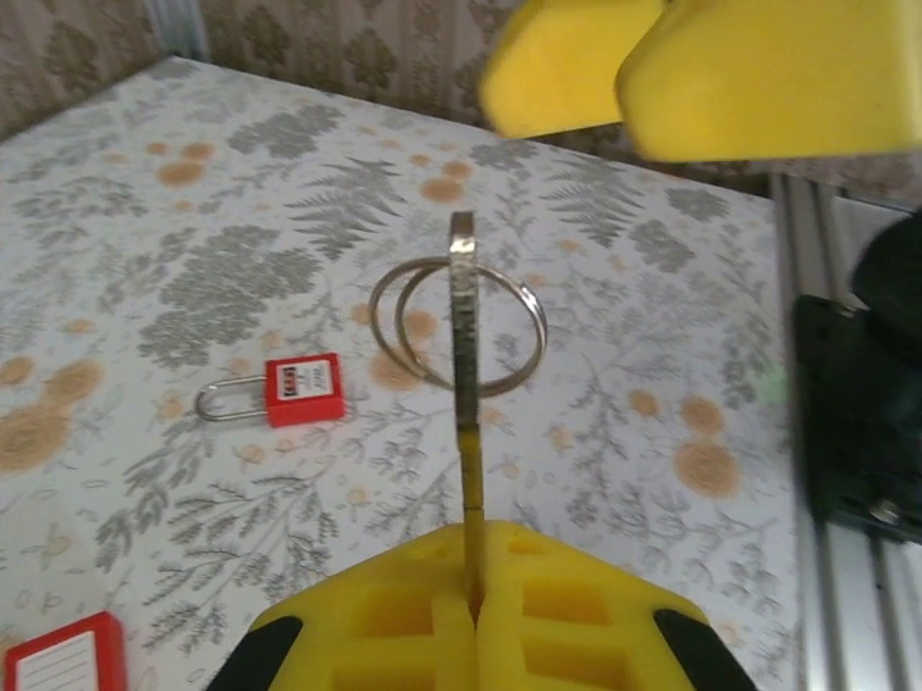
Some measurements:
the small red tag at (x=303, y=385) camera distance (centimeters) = 33.4
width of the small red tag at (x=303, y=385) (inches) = 1.7
